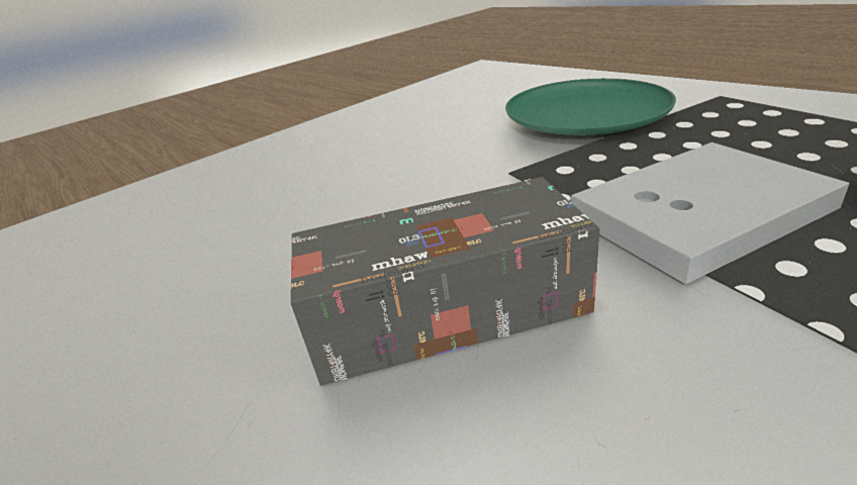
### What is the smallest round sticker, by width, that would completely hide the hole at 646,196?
1.7 centimetres

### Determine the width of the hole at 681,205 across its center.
1.5 centimetres

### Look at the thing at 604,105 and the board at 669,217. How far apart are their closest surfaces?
8.4 centimetres

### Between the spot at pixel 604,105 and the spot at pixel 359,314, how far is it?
46.1 centimetres

